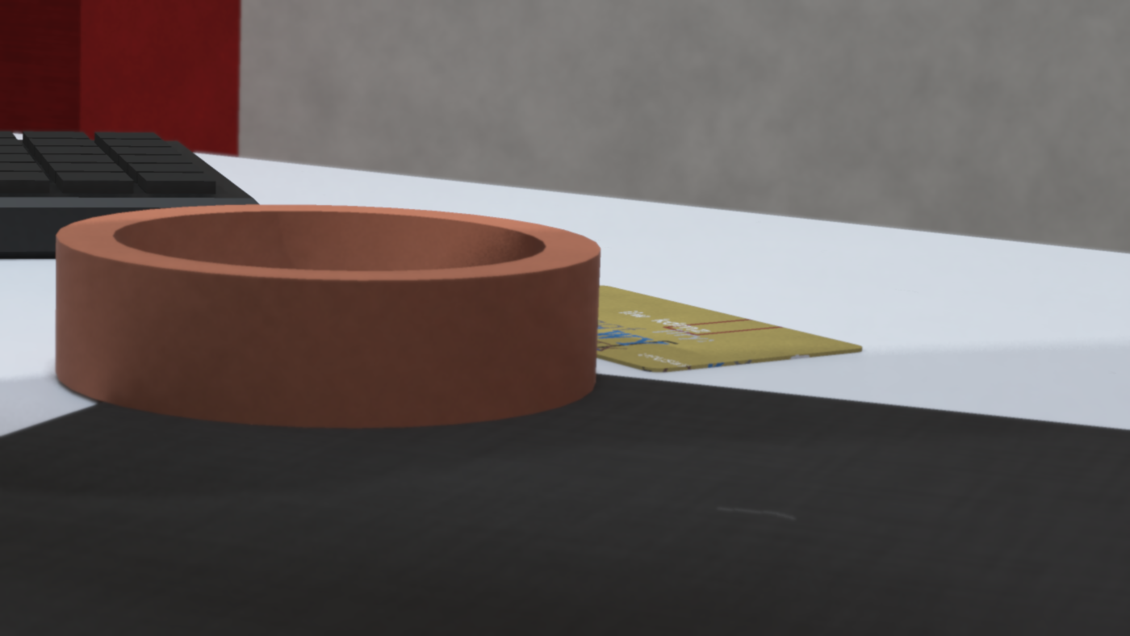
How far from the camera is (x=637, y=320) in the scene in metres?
0.536

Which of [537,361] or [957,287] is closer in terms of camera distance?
[537,361]

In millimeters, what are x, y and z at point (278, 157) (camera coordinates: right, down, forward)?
(-275, -154, 2524)

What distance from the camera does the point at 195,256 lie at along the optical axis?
492 mm

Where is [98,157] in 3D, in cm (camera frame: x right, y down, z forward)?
(-11.5, -3.9, 64.9)

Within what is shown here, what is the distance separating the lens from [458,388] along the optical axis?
0.428m

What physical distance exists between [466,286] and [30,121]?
78.22 inches

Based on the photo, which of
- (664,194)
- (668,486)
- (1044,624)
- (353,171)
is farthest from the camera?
(664,194)

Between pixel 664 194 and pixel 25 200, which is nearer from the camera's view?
pixel 25 200

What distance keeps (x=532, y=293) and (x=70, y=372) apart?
0.080 m

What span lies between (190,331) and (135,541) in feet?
0.266

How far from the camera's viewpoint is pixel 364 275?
42.4 cm

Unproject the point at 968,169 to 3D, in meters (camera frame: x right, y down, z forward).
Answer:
(0.397, -0.146, 2.589)

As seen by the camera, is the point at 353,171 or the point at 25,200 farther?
the point at 353,171

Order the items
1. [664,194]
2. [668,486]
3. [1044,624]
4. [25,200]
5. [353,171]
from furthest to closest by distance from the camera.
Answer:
[664,194], [353,171], [25,200], [668,486], [1044,624]

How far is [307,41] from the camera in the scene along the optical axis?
98.76 inches

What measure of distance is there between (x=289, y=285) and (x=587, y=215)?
29.5 centimetres

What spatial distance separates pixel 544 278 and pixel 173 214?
0.088 meters

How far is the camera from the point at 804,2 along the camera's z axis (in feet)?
8.354

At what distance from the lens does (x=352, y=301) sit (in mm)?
419

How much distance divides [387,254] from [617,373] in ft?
0.174

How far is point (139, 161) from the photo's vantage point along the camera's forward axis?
0.645m

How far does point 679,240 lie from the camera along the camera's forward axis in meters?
0.667
